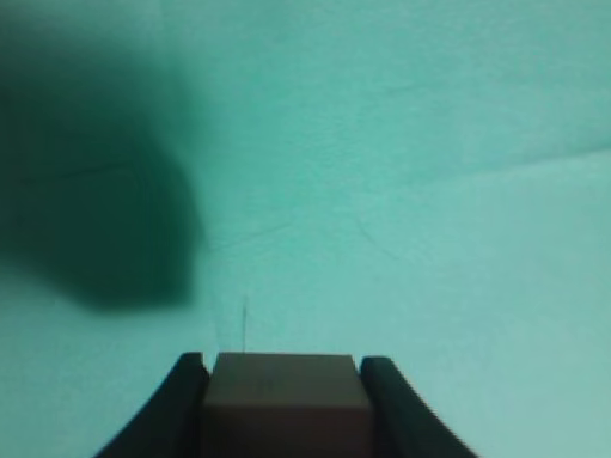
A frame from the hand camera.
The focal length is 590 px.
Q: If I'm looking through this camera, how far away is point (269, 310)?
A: 19.0 cm
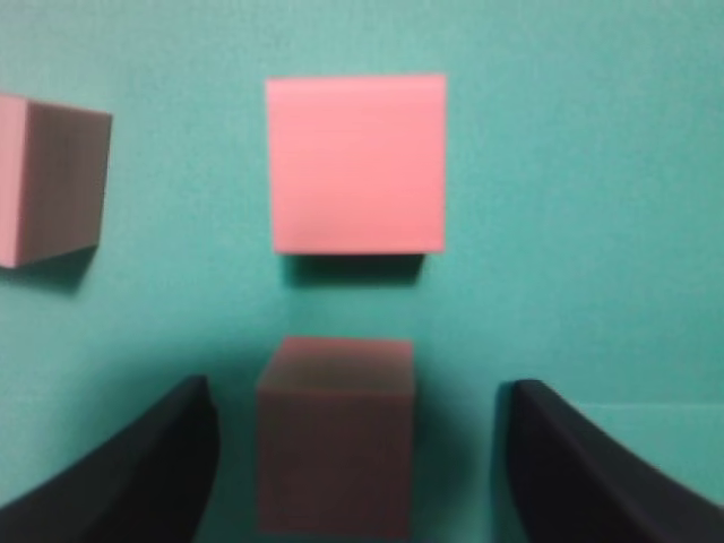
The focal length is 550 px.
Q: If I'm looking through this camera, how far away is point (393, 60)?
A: 12.0 cm
